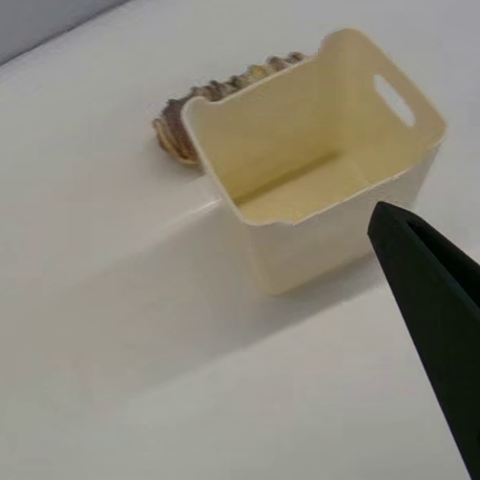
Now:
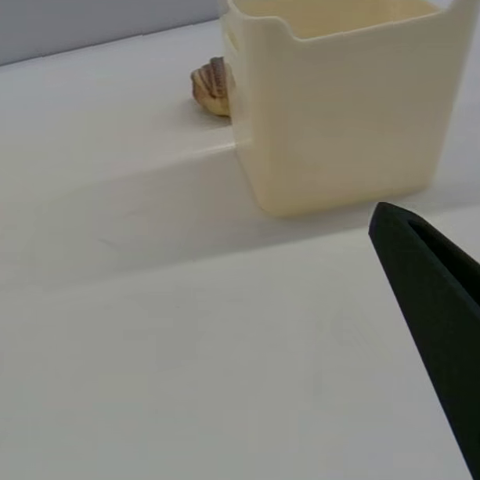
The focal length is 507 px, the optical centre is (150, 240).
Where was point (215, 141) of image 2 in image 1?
[196, 199]
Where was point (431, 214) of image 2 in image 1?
hidden
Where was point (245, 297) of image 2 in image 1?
[269, 391]
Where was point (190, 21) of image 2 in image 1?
out of view
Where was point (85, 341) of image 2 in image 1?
[155, 457]
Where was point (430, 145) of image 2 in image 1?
hidden
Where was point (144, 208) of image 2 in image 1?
[155, 299]
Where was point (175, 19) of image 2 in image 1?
[100, 1]
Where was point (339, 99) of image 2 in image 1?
[324, 236]
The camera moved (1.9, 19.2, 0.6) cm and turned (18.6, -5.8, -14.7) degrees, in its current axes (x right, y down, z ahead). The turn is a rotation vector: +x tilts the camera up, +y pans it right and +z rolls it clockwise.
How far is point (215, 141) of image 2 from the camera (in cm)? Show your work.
Same point in image 1: (196, 199)
Lens distortion: small
With the camera's turn undone = (196, 199) rotated by (-18.6, 5.8, 14.7) degrees = (238, 386)
Parallax in y = 386 - 141 = 245 px
Pixels from centre = 386 - 240 = 146 px
Depth = (focal length · move down - pixels from centre · move ahead) / parallax = (507 · 19.2 - 146 · 0.6) / 245 = (9734.4 - 87.6) / 245 = 9646.8 / 245 = 39.4 cm
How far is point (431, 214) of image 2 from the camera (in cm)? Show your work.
Same point in image 1: hidden, so can't triangulate
Estimated depth ≈ 29.2 cm
